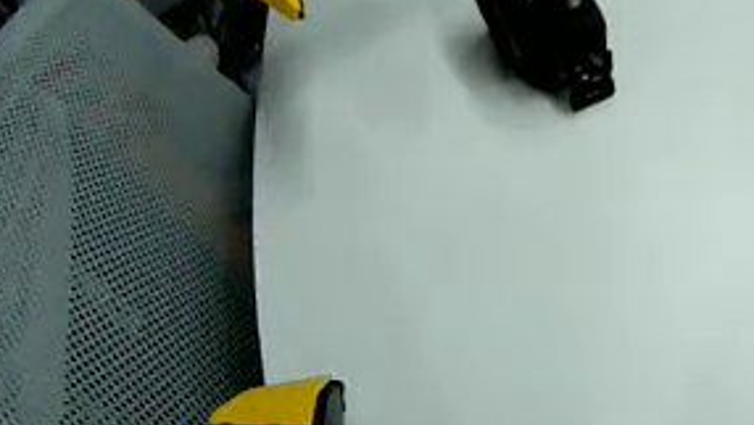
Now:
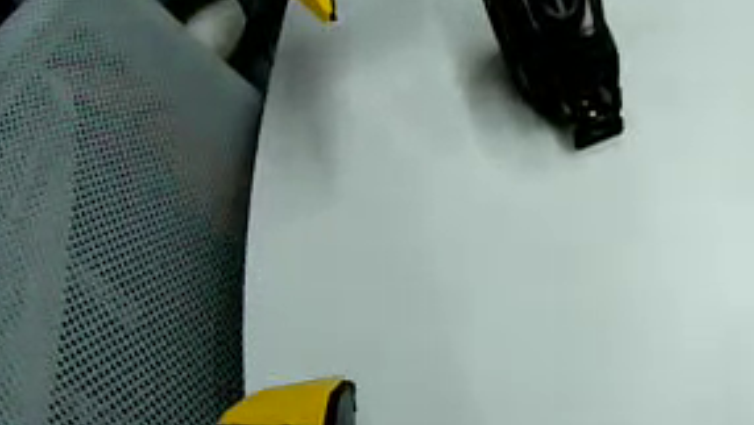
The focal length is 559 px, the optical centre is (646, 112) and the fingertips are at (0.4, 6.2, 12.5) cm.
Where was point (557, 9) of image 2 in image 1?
out of view
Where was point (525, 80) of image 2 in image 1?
[518, 52]
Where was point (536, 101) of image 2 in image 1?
[528, 74]
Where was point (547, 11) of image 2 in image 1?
out of view
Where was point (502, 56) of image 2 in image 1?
[490, 36]
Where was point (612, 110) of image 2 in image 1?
[604, 72]
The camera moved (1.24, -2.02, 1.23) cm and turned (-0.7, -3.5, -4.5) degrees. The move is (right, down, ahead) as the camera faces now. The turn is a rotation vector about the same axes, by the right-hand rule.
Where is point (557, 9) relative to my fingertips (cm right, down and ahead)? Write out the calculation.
In image 1: out of view, so can't triangulate
Depth ≈ 22.5 cm
Right of the camera = (x - centre x) * depth / focal length = (557 - 646) * 22.5 / 559 = -3.6 cm
Down from the camera = (y - centre y) * depth / focal length = (9 - 112) * 22.5 / 559 = -4.1 cm
From the fingertips = (right, down, depth) - fingertips = (-3.6, -4.1, 22.5) - (0.4, 6.2, 12.5) = (-4.0, -10.3, 10.0) cm
Between the fingers? no
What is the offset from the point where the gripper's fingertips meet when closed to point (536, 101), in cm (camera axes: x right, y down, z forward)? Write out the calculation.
In image 1: (528, 74)
Lens distortion: small
Corrected for the turn = (528, 74) rotated by (0.7, 3.5, 4.5) degrees = (567, 60)
Shift in y = 60 - 101 = -41 px
Pixels from centre = 60 - 112 = -52 px
Depth = (focal length * move down - pixels from centre * move ahead) / shift = (559 * (-2.02) - (-52) * 1.23) / (-41) = (-1129.18 - (-63.96)) / (-41) = -1065.22 / (-41) = 26.0 cm
Right of the camera = (x - centre x) * depth / focal length = (536 - 646) * 26.0 / 559 = -5.1 cm
Down from the camera = (y - centre y) * depth / focal length = (101 - 112) * 26.0 / 559 = -0.5 cm
From the fingertips = (right, down, depth) - fingertips = (-5.1, -0.5, 26.0) - (0.4, 6.2, 12.5) = (-5.5, -6.7, 13.5) cm
Between the fingers? no
